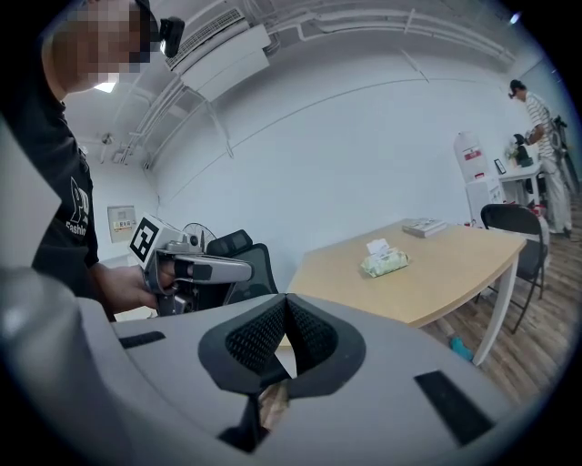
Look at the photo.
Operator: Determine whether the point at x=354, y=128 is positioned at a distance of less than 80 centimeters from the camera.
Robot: No
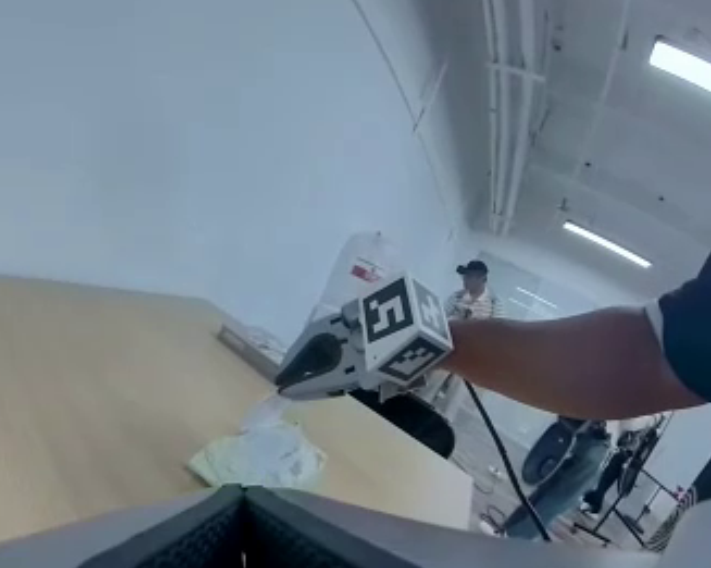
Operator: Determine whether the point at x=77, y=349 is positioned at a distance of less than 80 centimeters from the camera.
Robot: Yes
